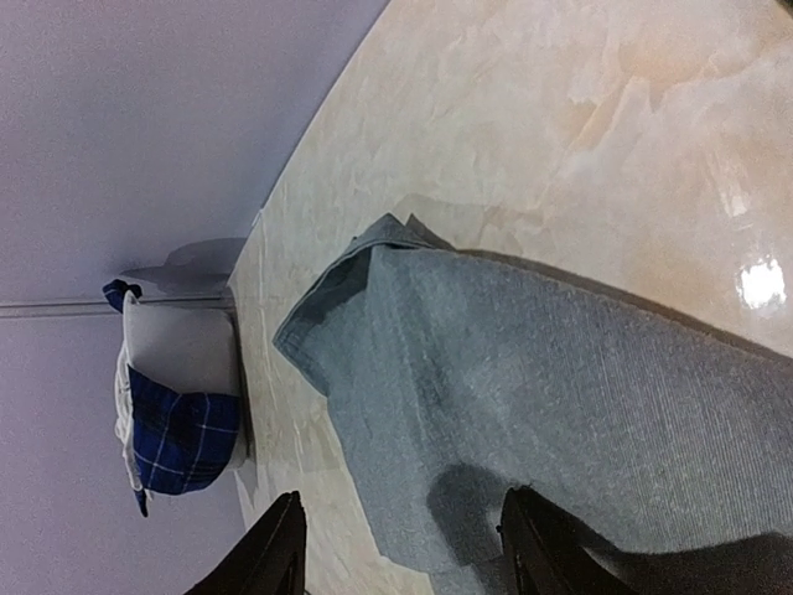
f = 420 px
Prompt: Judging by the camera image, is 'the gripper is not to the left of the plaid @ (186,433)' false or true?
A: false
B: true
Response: B

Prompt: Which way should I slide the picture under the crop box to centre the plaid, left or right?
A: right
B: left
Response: A

